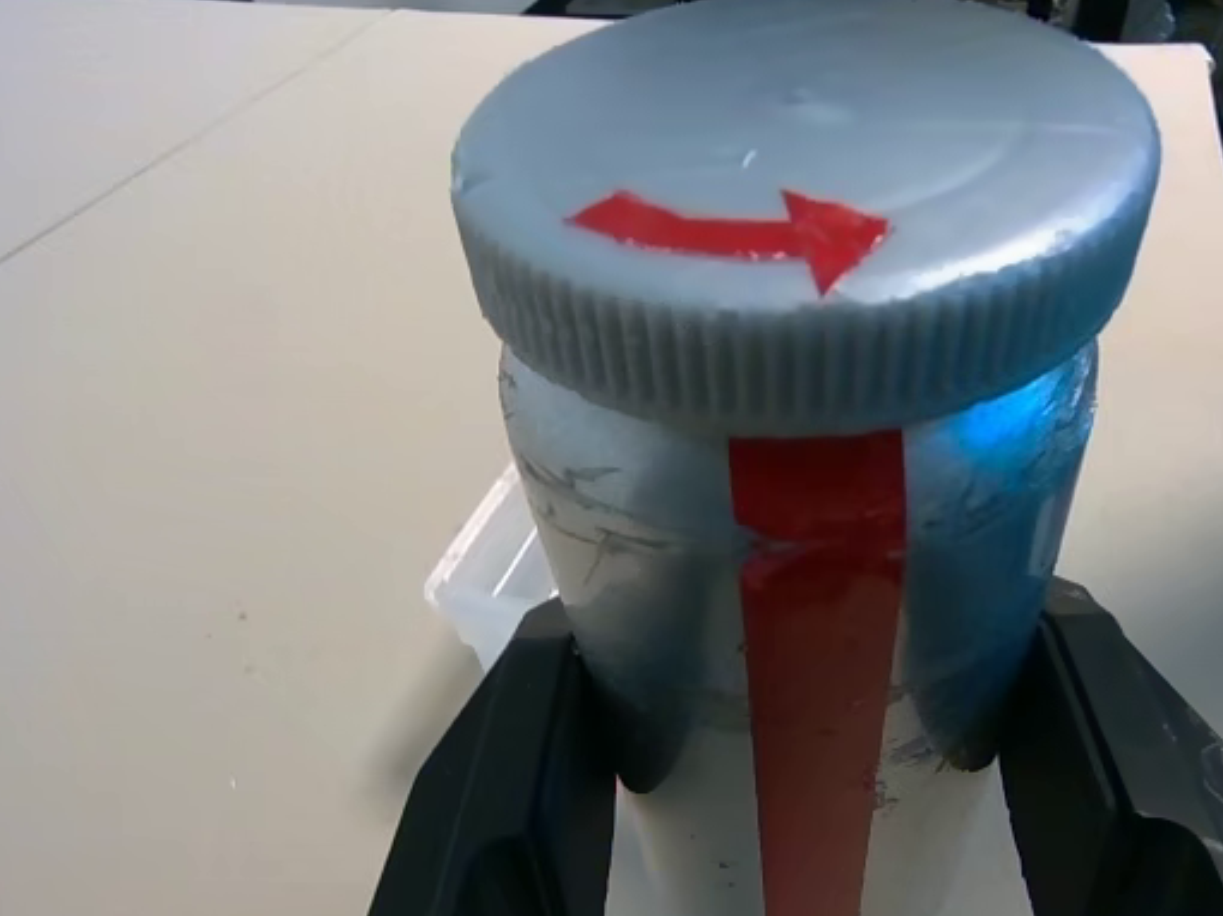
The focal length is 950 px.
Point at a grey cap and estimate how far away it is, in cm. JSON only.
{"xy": [773, 214], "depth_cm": 6.2}
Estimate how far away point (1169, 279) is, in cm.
41.5
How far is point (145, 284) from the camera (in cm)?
42.3
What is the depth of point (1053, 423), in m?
0.07
